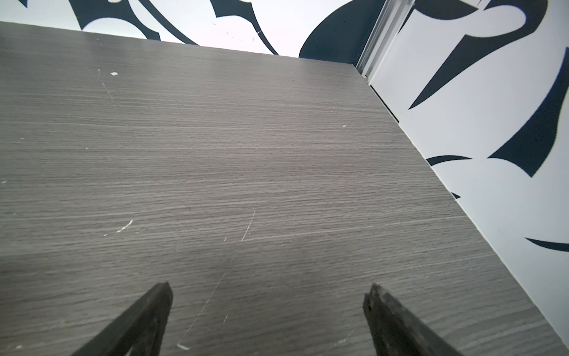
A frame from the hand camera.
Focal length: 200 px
nearer to lens (the surface at x=466, y=144 / the surface at x=362, y=255): surface at x=362, y=255
the surface at x=53, y=273 camera distance (centimetres): 12
nearer to lens (the surface at x=185, y=201 / the surface at x=502, y=246): surface at x=185, y=201
the surface at x=185, y=201 → the surface at x=53, y=273 length (centimetres): 8
range to the surface at x=37, y=303 (centimetres): 11
